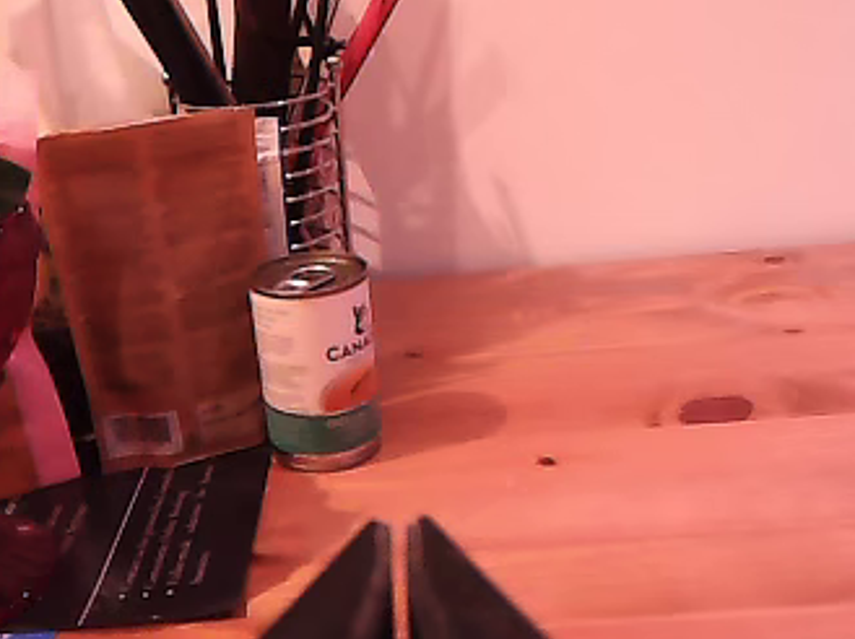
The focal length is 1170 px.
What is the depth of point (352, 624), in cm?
10.4
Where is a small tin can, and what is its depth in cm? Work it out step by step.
Pixel: (315, 325)
Endpoints: (305, 252), (326, 469)
Size in the image = √((326 - 305)² + (469 - 252)²) = 218 px
Real size ≈ 10.1 cm
Depth = focal length · real size / size in the image = 1170 · 10.1 / 218 = 54.2 cm
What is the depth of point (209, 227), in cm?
51.4
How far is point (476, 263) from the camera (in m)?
0.763
